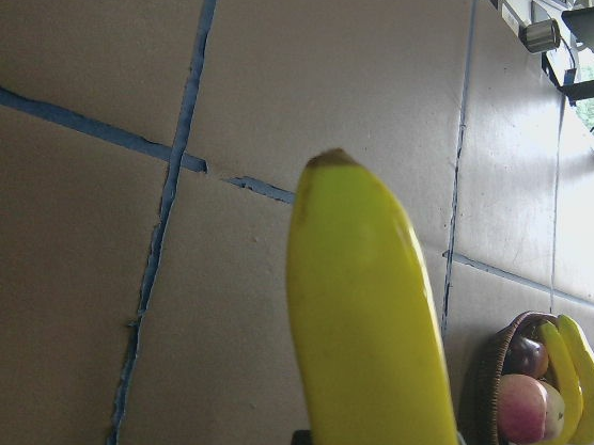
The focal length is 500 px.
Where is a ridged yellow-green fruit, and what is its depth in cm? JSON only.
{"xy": [359, 296], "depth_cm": 13.5}
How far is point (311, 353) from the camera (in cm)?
13.7
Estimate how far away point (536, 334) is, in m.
0.738
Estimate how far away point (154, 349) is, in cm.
31.8
